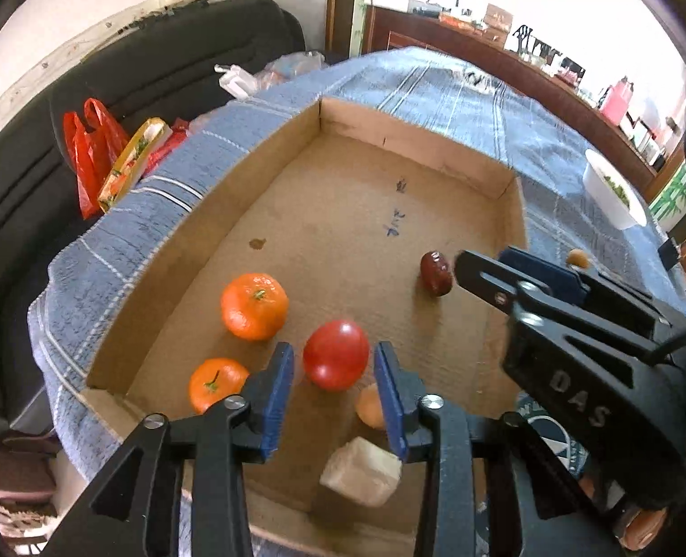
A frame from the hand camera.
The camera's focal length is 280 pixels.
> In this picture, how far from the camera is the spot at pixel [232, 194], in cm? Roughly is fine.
17 cm
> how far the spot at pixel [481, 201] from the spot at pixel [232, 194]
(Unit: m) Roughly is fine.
0.22 m
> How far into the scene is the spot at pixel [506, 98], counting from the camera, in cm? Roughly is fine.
40 cm
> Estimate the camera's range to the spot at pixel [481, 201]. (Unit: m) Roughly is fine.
0.23 m
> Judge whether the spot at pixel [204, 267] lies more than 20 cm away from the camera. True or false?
false
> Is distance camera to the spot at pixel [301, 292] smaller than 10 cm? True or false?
false
